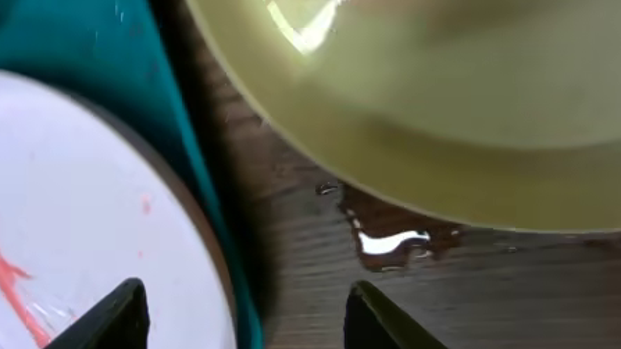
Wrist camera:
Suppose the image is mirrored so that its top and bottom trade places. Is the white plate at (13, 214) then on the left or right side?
Left.
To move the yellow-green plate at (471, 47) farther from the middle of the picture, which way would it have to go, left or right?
Right.
